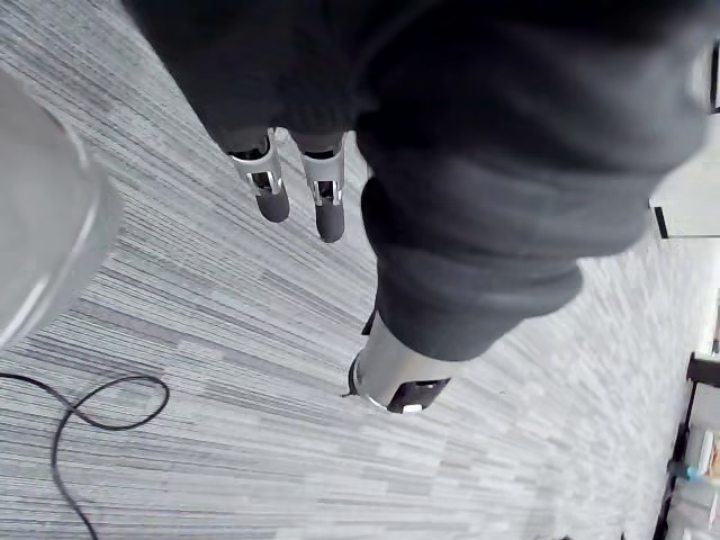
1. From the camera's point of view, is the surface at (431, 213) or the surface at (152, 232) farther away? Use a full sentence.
Of the surface at (152, 232) and the surface at (431, 213), the more remote from the camera is the surface at (152, 232).
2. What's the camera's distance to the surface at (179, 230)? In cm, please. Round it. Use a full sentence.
As far as I can tell, the surface at (179, 230) is 57 cm from the camera.
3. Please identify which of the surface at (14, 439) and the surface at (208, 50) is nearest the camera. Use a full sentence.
Comparing the surface at (14, 439) and the surface at (208, 50), the smaller distance from the camera belongs to the surface at (208, 50).
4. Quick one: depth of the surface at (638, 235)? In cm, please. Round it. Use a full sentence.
From where the picture was taken, the surface at (638, 235) is about 7 cm away.
